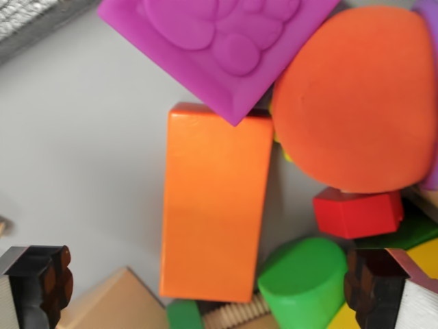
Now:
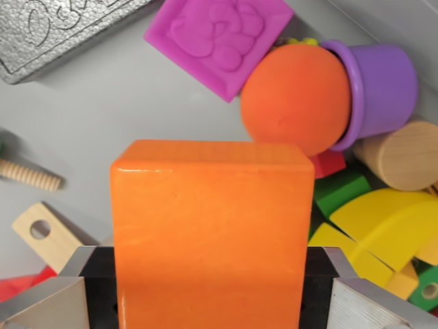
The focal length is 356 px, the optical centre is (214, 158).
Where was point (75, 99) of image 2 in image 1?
[19, 111]
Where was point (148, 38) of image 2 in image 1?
[107, 16]
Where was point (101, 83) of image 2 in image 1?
[55, 91]
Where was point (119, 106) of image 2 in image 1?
[81, 123]
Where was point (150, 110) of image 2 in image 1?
[125, 129]
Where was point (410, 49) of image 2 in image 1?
out of view
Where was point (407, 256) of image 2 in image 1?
out of view
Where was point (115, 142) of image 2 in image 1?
[75, 172]
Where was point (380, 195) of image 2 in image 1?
out of view
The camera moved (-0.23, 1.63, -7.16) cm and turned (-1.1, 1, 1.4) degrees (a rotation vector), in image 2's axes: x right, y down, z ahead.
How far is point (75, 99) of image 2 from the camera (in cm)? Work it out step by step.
Match in image 1: (19, 111)
Lens distortion: small
Without the rotation = (19, 111) rotated by (1.1, -1, -1.4) degrees = (9, 108)
Disparity in x = 9 - 75 = -66 px
Pixels from centre = 9 - 214 = -205 px
Depth = (focal length × move right - pixels from centre × move ahead) / disparity = (356 × (-0.23) - (-205) × (-7.16)) / (-66) = (-81.88 - 1467.8) / (-66) = -1549.68 / (-66) = 23.5 cm
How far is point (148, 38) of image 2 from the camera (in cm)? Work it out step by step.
Match in image 1: (107, 16)
Lens distortion: small
Without the rotation = (107, 16) rotated by (1.1, -1, -1.4) degrees = (96, 10)
Disparity in x = 96 - 148 = -52 px
Pixels from centre = 96 - 214 = -118 px
Depth = (focal length × move right - pixels from centre × move ahead) / disparity = (356 × (-0.23) - (-118) × (-7.16)) / (-52) = (-81.88 - 844.88) / (-52) = -926.76 / (-52) = 17.8 cm
